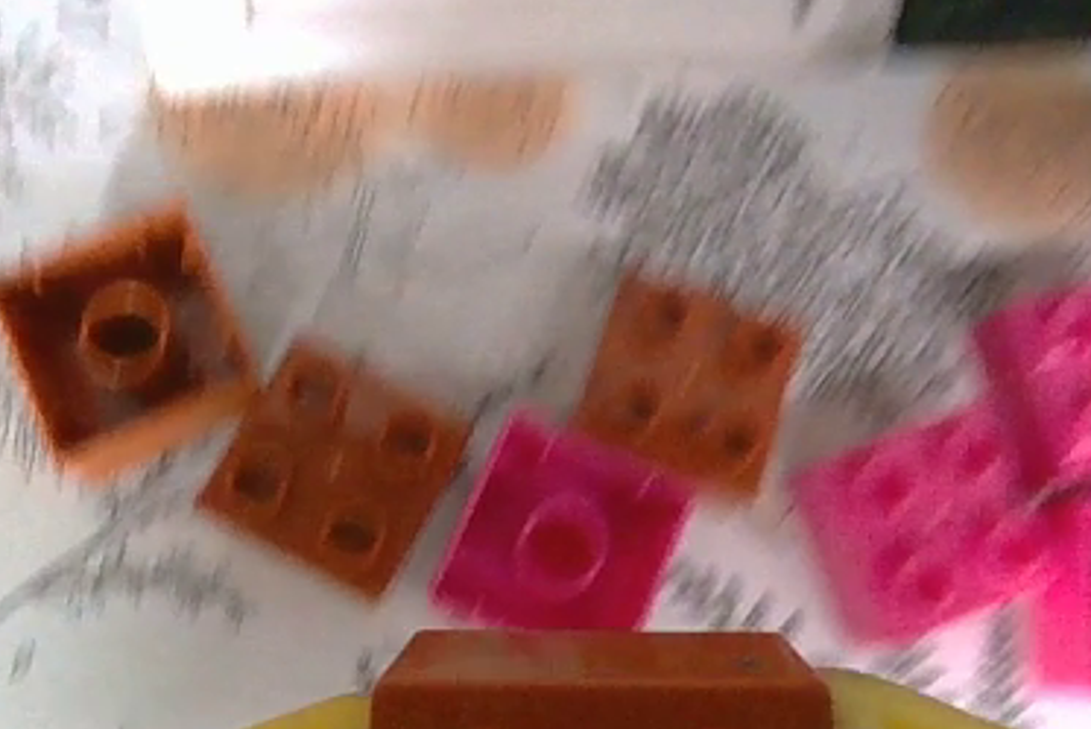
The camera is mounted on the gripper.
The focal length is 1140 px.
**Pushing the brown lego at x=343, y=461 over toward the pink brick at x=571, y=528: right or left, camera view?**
Right

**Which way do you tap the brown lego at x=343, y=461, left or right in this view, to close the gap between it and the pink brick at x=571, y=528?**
Right

